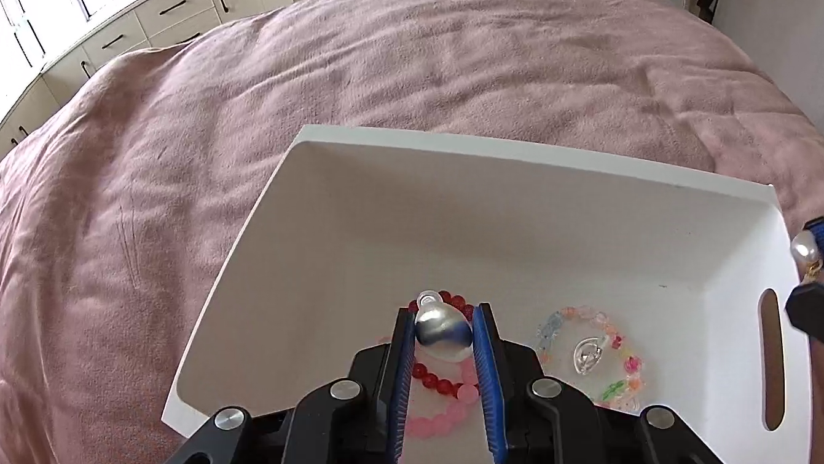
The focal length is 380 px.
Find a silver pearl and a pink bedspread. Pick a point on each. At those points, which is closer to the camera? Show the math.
Silver pearl: pixel (442, 328), depth ~ 12.0 cm
Pink bedspread: pixel (152, 173), depth ~ 32.0 cm
Comparison: 12.0 < 32.0
Closer: silver pearl
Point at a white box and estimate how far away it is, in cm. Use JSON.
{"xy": [364, 217], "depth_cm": 25.5}
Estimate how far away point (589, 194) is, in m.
0.185
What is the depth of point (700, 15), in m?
1.294
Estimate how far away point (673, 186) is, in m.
0.163
